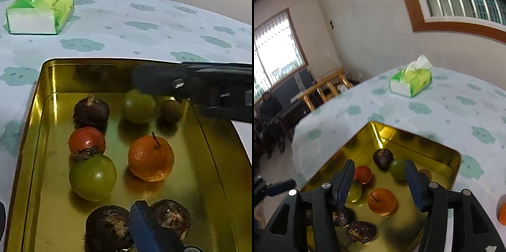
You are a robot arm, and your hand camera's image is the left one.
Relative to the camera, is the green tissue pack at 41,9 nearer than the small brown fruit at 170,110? no
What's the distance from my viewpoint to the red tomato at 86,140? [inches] The depth is 7.9in.
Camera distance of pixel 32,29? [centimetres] About 38.4cm from the camera.
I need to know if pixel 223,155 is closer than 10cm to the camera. no
